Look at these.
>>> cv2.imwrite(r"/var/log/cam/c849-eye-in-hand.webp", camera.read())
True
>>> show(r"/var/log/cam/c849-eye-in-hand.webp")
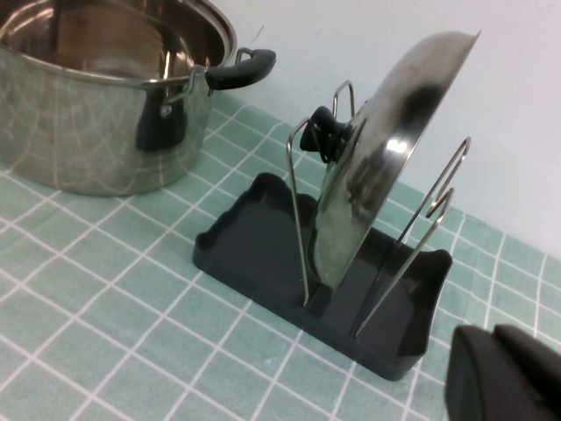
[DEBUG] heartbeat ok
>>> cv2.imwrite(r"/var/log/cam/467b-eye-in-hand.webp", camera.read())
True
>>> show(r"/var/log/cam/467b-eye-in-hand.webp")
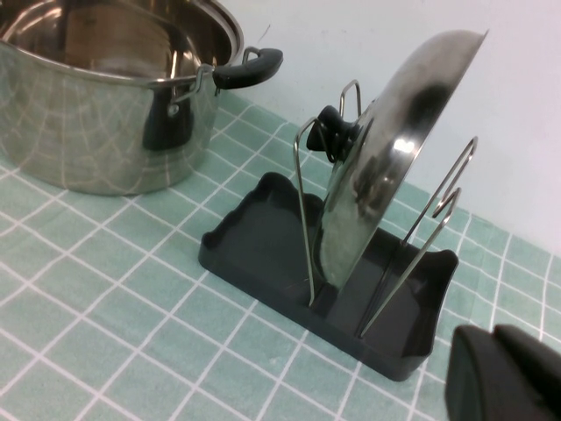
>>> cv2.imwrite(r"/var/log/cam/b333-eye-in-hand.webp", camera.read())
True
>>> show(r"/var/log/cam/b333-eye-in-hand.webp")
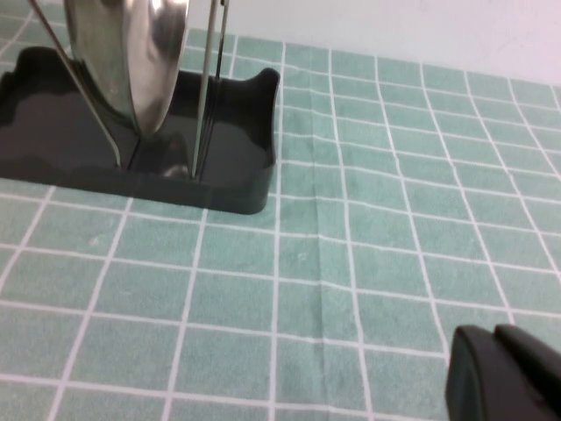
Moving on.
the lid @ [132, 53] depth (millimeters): 264
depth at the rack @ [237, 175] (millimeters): 387
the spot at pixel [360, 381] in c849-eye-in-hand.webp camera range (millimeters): 414
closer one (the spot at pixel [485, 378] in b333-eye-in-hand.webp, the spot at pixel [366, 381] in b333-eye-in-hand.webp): spot at pixel [485, 378] in b333-eye-in-hand.webp
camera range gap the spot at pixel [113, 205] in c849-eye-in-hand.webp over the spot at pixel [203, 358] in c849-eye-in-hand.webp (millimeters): 84
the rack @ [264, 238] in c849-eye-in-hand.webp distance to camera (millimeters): 502
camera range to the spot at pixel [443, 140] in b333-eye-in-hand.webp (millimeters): 471
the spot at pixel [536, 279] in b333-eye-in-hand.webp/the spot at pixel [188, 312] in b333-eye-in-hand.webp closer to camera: spot at pixel [188, 312] in b333-eye-in-hand.webp
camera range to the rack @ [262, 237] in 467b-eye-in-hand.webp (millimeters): 499
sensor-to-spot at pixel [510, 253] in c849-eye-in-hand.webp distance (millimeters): 589
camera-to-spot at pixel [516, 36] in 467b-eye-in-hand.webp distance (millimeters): 502
